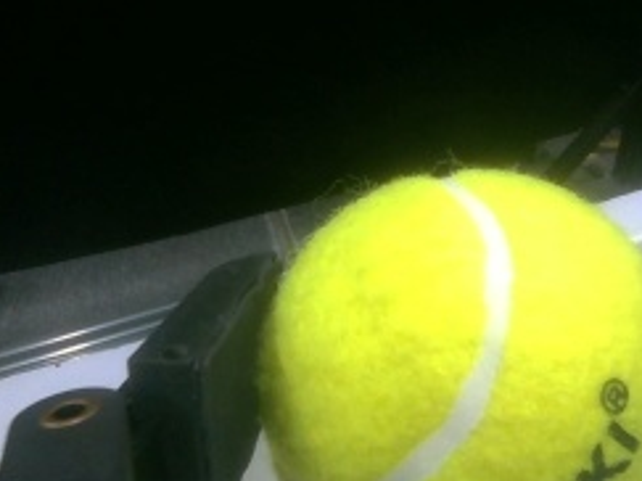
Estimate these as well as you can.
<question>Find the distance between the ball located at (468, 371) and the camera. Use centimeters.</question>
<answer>Somewhere near 5.8 centimeters.</answer>
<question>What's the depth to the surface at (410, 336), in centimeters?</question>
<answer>About 6.0 centimeters from the camera.</answer>
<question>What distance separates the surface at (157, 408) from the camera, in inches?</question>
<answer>It's roughly 2.5 inches from the lens.</answer>
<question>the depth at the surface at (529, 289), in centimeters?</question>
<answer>I'd say 6.0 centimeters.</answer>
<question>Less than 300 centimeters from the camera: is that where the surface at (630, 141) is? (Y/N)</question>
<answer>Y</answer>
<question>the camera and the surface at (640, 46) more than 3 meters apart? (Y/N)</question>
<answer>N</answer>
